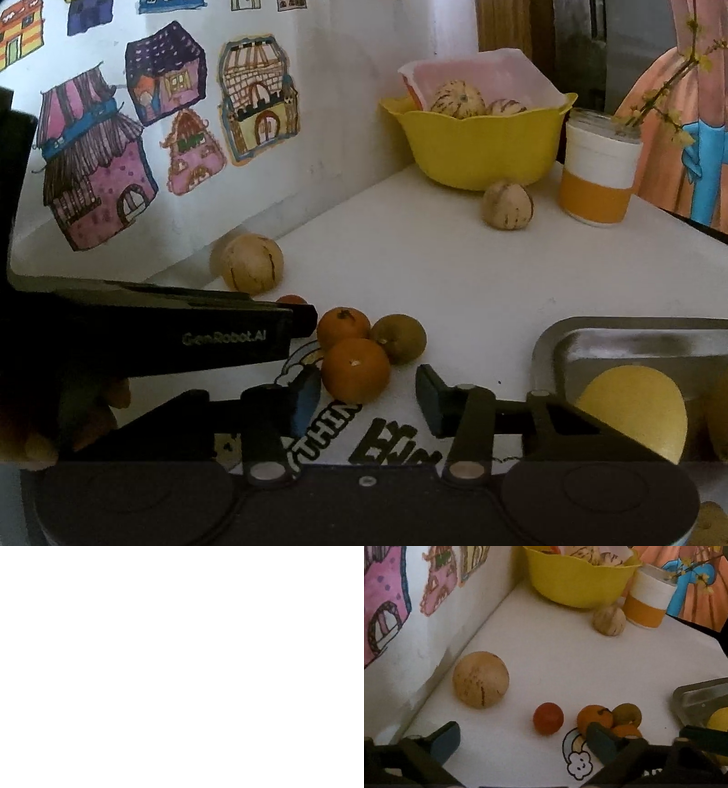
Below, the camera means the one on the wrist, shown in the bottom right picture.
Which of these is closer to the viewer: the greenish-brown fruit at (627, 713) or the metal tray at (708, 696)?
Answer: the greenish-brown fruit
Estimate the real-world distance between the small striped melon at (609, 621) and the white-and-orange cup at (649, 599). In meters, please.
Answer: 0.105 m
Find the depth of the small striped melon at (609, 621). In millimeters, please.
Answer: 300 mm
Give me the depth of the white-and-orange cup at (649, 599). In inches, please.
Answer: 12.9 in
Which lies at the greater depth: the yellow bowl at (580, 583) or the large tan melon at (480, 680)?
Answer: the yellow bowl
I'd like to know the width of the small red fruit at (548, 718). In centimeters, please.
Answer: 2.6 cm
